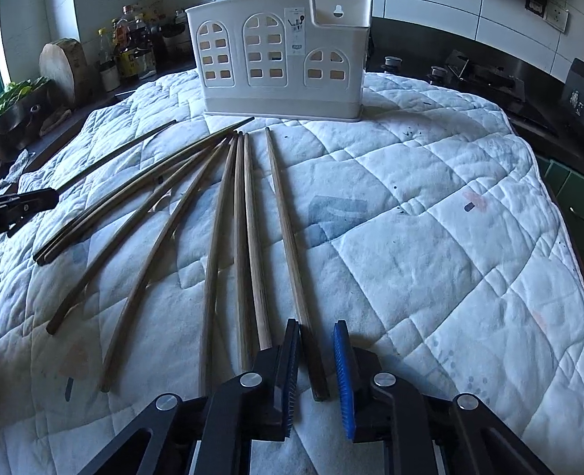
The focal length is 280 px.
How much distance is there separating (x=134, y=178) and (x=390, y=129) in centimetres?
25.2

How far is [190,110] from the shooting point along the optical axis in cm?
32.8

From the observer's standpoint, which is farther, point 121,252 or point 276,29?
point 276,29

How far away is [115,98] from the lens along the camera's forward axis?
24.60 inches

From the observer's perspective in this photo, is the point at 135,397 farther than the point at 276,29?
No

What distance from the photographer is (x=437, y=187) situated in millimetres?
193

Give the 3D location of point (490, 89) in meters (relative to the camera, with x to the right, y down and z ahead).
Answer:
(0.492, -0.398, 0.491)

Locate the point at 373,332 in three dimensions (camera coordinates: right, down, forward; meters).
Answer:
(0.039, 0.046, 0.123)

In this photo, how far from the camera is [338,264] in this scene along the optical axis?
5.94 inches

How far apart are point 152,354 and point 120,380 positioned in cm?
2.5

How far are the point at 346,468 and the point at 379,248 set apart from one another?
120mm

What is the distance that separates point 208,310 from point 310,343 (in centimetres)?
5.5

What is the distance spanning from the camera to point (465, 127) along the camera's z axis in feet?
0.89

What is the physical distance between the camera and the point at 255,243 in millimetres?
161

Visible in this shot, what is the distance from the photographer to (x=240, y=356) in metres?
0.12

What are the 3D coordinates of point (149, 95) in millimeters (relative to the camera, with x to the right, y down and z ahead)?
(-276, -275, 425)

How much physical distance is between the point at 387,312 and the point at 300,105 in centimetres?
22.9

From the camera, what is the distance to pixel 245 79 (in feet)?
0.85

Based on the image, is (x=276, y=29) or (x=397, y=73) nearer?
(x=276, y=29)

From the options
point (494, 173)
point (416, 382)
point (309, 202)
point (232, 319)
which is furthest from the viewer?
point (494, 173)

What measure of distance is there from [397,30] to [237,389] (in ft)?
3.40

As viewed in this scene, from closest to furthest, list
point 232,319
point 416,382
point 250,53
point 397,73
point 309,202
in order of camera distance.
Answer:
point 416,382 < point 232,319 < point 309,202 < point 250,53 < point 397,73

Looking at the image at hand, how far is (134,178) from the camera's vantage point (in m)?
0.21
